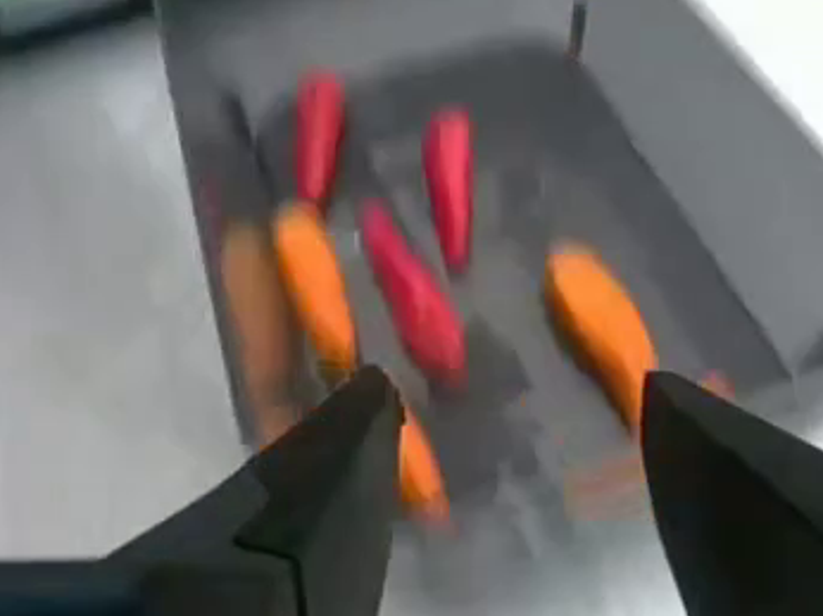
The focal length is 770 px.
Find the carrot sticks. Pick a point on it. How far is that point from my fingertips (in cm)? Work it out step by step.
Where the fingertips would meet: at (530, 402), depth ≈ 10.9 cm
Carrot sticks: at (403, 303), depth ≈ 21.7 cm
Ahead = object depth − fingertip depth = 21.7 − 10.9 = 10.8 cm
Right of the fingertips ≈ -2.5 cm
Down from the fingertips ≈ -0.9 cm
Total distance = √(ahead² + right² + down²) = √(10.8² + (-2.5)² + (-0.9)²) = 11.1 cm
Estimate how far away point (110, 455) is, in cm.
20.8
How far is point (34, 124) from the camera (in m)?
0.29
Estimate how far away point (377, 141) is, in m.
0.26
